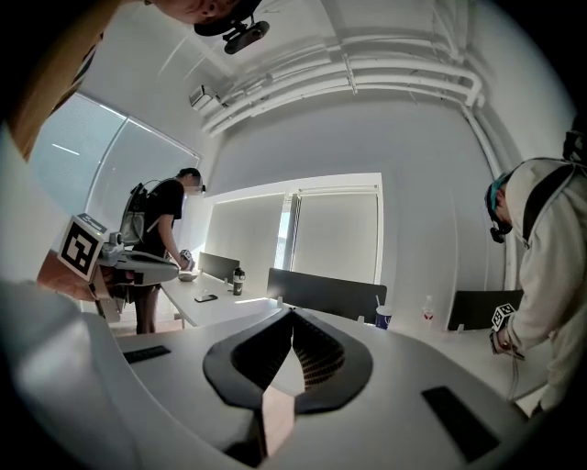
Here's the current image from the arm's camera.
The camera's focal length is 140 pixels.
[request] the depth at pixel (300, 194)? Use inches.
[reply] 51 inches
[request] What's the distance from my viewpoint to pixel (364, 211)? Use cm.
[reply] 104 centimetres
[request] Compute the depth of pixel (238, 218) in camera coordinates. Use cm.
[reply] 157 centimetres
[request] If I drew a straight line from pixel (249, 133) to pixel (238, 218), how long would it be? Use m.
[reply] 1.29 metres
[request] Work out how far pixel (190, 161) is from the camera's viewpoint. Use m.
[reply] 1.55 metres
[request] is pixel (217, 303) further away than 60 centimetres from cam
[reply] Yes
